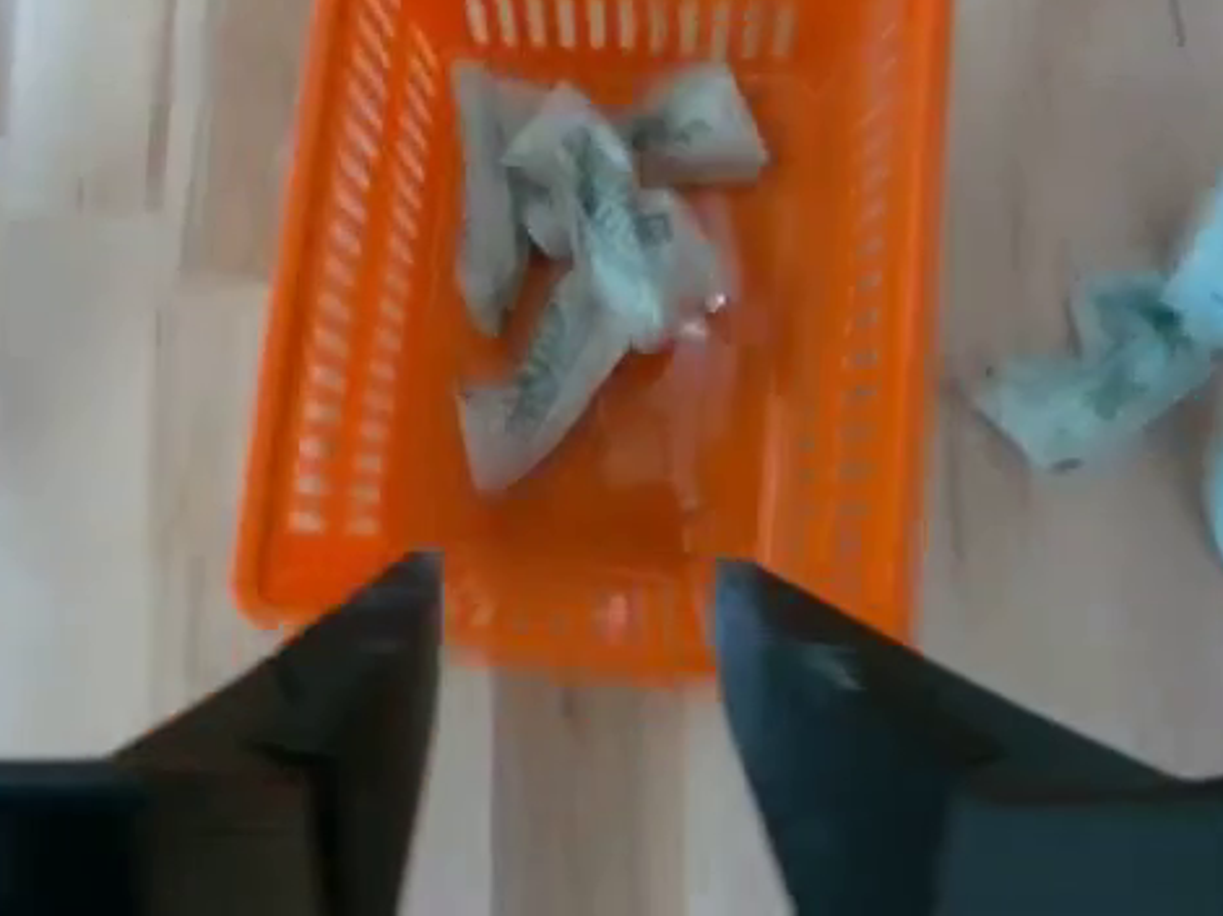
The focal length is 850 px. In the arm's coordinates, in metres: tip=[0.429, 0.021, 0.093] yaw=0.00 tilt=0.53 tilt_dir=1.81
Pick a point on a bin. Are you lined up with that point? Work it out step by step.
Bin: at (591, 565)
Spot straight below the gripper: (606, 600)
Offset right in the picture ≈ -0.004 m
Offset up in the picture ≈ 0.008 m
Picture right, in the arm's axes = (cos(yaw), sin(yaw)) = (cos(0.00), sin(0.00)) = (1.000, 0.000)
Picture up, in the arm's axes = (-sin(yaw), cos(yaw)) = (0.000, 1.000)
Move = offset right × picture right + offset up × picture up = -0.004 × (1.000, 0.000) + 0.008 × (0.000, 1.000) = (-0.004, 0.008) m
New position = tip + move = (0.429, 0.021) + (-0.004, 0.008) = (0.425, 0.029) m
Length of the move = √((-0.004)² + 0.008²) = 0.009 m
Lined up (within 0.02 m)? 0.009 < 0.02, so yes
